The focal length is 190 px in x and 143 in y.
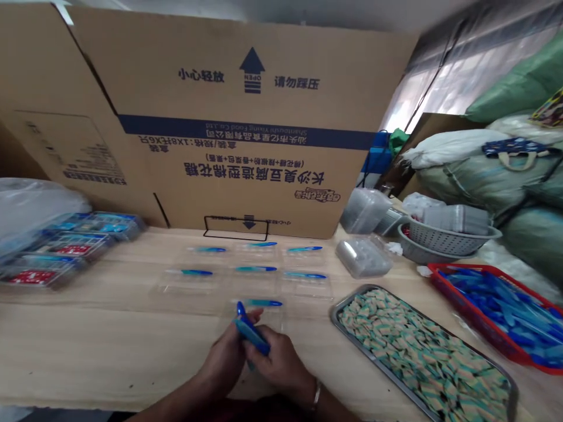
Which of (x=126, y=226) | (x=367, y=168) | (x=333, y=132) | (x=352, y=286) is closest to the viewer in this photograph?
(x=333, y=132)

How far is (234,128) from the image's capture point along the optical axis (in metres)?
0.458

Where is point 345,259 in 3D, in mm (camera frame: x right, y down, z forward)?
(208, 208, 604)

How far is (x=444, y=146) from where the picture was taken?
1064 millimetres

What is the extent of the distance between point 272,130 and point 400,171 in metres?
1.287

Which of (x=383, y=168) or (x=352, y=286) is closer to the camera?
(x=352, y=286)

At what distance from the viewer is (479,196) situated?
88.5cm

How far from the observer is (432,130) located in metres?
1.234

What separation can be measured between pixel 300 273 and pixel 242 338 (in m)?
0.297

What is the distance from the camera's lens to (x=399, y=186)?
1.573 m

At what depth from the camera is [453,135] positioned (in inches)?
43.33

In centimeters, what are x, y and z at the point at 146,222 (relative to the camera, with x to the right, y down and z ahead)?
(-54.0, 6.4, 73.8)

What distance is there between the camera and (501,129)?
37.64 inches

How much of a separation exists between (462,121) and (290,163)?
51.79 inches

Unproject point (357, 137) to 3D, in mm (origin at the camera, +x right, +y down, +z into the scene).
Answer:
(188, -240, 463)

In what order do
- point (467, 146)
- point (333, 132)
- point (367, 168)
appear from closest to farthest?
point (333, 132) < point (467, 146) < point (367, 168)

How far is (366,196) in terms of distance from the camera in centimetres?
74.4

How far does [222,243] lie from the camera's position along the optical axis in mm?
661

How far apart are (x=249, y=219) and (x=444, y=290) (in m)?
0.667

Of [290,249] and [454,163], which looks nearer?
[290,249]

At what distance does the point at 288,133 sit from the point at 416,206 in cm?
54.5

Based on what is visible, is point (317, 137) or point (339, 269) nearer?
point (317, 137)

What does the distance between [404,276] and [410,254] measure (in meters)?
0.130
